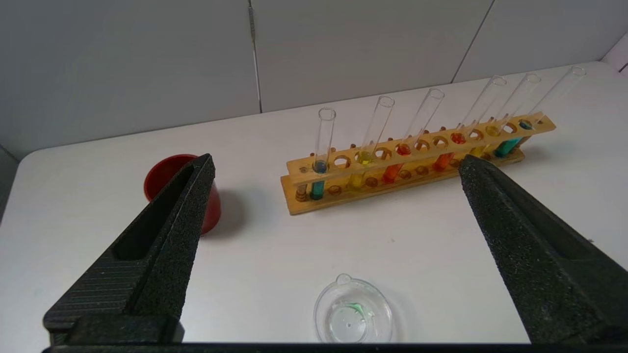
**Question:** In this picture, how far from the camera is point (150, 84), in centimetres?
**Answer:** Roughly 47.2cm.

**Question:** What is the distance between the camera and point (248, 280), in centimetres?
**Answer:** Roughly 40.9cm.

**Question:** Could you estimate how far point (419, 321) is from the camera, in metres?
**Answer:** Roughly 0.389m.

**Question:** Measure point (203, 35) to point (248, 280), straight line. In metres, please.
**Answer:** Roughly 0.337m.

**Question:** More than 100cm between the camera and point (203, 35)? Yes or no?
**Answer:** No.

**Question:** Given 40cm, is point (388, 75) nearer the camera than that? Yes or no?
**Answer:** No.

